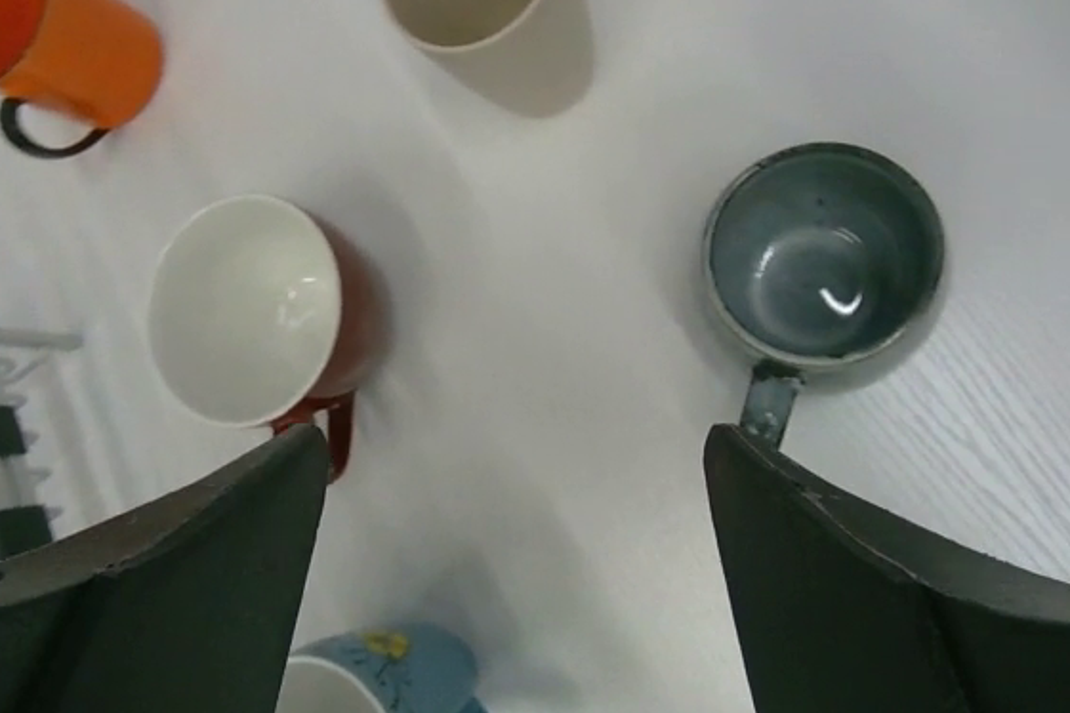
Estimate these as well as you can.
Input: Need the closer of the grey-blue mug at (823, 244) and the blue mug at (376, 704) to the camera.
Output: The blue mug
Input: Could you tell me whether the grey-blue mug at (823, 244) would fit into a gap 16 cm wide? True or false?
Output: True
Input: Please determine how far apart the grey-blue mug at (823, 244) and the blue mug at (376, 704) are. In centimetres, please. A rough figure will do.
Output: 27 cm
